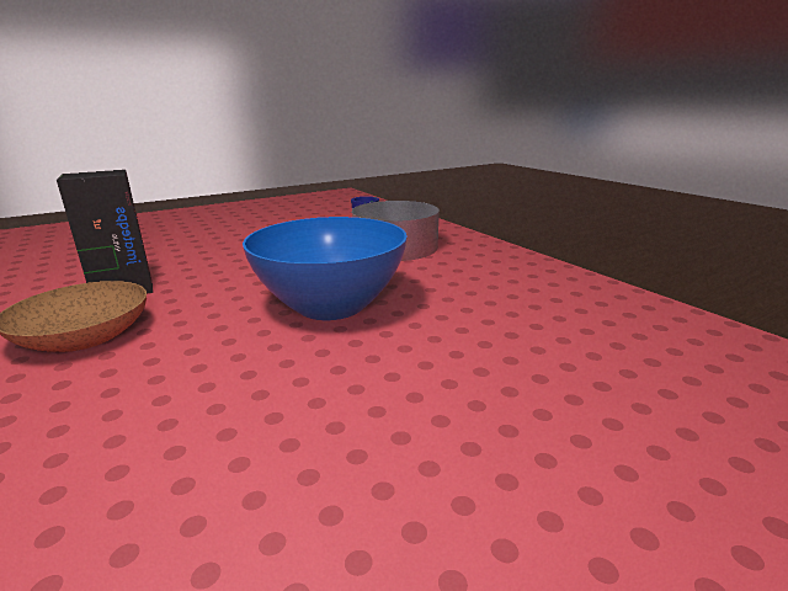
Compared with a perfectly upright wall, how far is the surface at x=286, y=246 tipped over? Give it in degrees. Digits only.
24
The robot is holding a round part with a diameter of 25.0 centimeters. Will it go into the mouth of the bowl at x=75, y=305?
no
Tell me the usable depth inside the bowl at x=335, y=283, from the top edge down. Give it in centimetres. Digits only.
7.6
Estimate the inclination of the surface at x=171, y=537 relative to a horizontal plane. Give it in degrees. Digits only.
0
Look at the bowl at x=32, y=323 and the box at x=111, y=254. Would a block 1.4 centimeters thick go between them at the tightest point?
yes
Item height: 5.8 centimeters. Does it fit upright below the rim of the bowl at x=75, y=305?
no
